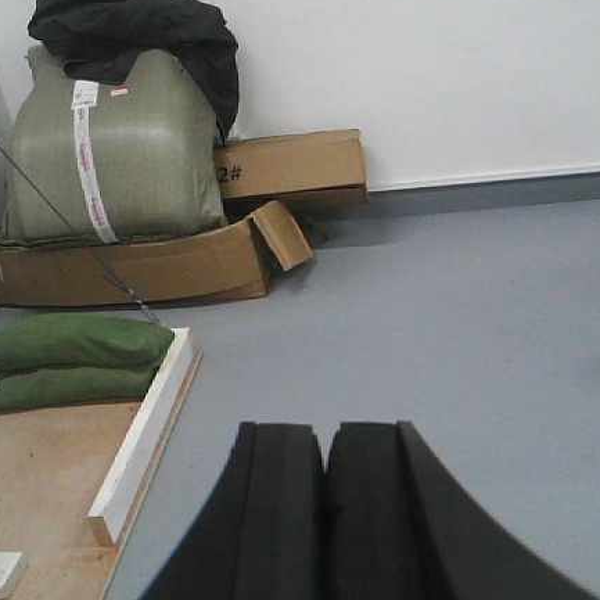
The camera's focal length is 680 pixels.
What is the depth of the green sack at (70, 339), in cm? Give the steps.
True span ≈ 13.3 cm
Edge pixels: (69, 313), (71, 365)
Span in the image = sqrt((71 - 69)^2 + (365 - 313)^2) = 52 px
Depth = focal length * true span / span in the image = 680 * 13.3 / 52 = 173.9 cm
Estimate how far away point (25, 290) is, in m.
2.157
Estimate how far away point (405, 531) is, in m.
0.104
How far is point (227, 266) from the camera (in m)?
2.034
